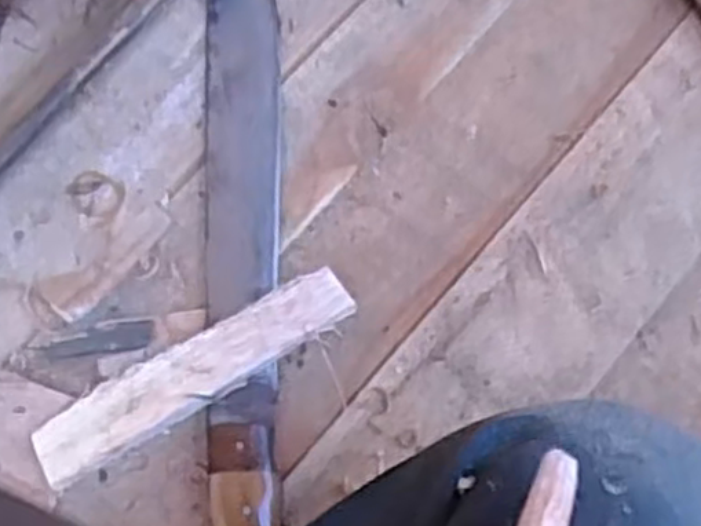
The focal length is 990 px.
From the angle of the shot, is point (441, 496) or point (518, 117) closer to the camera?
point (441, 496)

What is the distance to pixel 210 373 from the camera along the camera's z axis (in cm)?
50.4

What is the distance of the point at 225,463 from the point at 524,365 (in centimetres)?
16.5

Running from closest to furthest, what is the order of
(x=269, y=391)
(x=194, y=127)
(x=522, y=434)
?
(x=522, y=434) → (x=269, y=391) → (x=194, y=127)

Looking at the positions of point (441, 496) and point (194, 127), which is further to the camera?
point (194, 127)

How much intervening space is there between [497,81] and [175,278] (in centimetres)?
22.5

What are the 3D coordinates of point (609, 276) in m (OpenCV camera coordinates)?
(0.141, 0.007, 0.549)

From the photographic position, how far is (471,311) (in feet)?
1.78

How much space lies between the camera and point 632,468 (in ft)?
1.03

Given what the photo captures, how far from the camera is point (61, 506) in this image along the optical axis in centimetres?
50.2

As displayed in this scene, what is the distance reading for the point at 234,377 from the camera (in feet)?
1.65

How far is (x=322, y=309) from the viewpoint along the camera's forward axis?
515 mm

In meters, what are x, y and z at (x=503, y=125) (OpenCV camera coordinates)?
(0.090, -0.080, 0.588)

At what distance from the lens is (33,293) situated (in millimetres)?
543

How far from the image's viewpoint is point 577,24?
617 millimetres

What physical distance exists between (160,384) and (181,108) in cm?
17.7

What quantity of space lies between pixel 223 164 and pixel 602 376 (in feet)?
0.79

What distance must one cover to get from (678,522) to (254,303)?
268 mm

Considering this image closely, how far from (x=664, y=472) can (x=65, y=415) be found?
31.0 cm

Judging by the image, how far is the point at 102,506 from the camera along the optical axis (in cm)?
51.0

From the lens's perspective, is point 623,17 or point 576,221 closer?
point 576,221

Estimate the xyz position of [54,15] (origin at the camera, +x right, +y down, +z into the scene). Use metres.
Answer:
(-0.178, -0.148, 0.592)

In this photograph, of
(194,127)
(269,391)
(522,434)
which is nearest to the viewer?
(522,434)
